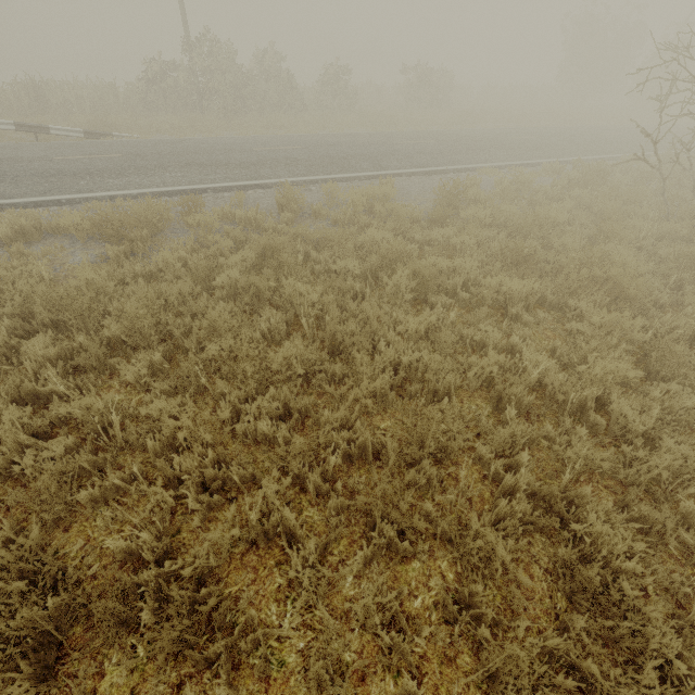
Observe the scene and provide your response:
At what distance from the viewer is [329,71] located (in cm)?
2050

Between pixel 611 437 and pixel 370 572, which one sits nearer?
pixel 370 572

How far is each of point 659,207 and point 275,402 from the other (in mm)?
10797

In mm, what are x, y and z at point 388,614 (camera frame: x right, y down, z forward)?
(266, 1741, 2270)

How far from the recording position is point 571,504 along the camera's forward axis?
118 inches

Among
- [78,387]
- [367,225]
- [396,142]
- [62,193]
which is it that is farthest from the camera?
[396,142]

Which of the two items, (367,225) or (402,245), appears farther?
(367,225)

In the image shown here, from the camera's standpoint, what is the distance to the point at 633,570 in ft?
7.95

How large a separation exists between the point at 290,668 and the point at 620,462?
3.31 m

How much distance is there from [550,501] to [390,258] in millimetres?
4206

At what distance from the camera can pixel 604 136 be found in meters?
17.3

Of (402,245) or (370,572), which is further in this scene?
(402,245)

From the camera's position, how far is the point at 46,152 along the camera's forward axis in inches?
426

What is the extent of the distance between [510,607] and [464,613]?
1.62 feet

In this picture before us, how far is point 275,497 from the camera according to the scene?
281 centimetres

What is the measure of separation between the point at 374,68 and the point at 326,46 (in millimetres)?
9162

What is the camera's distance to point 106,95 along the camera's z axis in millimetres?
18062

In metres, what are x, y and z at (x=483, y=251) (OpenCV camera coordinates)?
(2.55, -1.80, 6.51)

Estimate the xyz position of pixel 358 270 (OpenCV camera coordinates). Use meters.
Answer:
(0.19, -1.25, 5.69)

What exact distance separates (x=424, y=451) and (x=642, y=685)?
1.90 meters

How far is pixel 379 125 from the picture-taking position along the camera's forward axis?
63.2 ft

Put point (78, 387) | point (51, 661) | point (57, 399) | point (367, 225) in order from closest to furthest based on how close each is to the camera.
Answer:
point (51, 661) → point (57, 399) → point (78, 387) → point (367, 225)

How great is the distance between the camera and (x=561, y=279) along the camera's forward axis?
5734 mm
